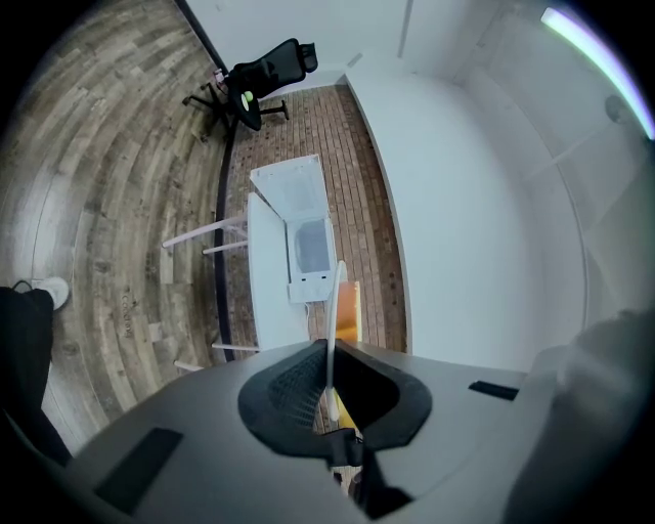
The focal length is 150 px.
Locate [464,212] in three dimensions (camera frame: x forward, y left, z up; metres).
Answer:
(0.870, -0.976, 0.359)

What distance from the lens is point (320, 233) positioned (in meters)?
0.800

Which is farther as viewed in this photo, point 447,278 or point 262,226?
point 447,278

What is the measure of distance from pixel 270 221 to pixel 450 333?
123.7 centimetres

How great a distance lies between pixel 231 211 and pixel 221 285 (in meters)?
0.628

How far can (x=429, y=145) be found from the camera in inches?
37.41

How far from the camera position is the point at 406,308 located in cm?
91.4

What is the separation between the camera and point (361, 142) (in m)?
1.153

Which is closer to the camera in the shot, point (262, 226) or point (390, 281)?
point (262, 226)

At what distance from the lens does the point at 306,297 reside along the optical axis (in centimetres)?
72.1

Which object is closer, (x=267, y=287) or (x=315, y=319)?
(x=267, y=287)

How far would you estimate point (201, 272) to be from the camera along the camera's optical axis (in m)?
0.957

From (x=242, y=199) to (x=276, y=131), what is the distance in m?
0.815

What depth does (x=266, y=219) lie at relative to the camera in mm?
593

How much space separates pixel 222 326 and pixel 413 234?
1547 mm

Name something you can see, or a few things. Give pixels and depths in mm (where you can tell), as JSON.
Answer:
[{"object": "food slice", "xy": [348, 313]}, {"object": "microwave", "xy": [306, 241], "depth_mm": 804}]

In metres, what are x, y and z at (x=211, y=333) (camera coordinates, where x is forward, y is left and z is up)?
(0.938, 0.877, -0.534)

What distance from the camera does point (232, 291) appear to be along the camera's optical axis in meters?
1.087
